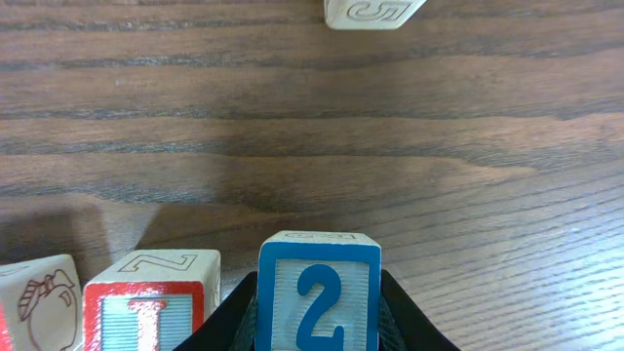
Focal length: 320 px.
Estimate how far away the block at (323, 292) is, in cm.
7.9
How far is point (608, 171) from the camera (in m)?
0.138
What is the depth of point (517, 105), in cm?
12.9
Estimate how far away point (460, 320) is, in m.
0.130
